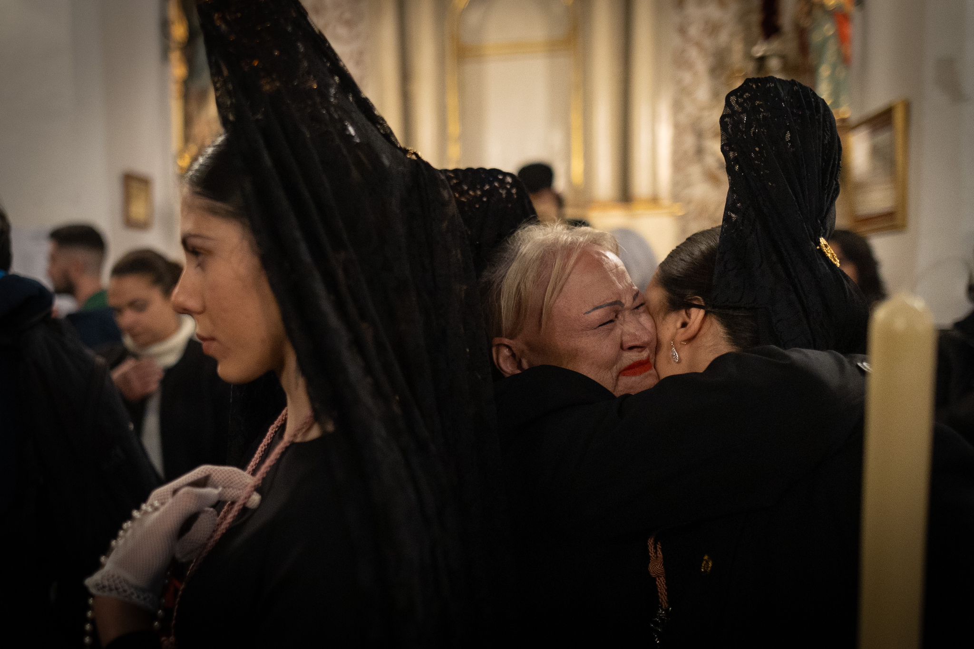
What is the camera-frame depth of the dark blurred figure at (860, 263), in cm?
307.0
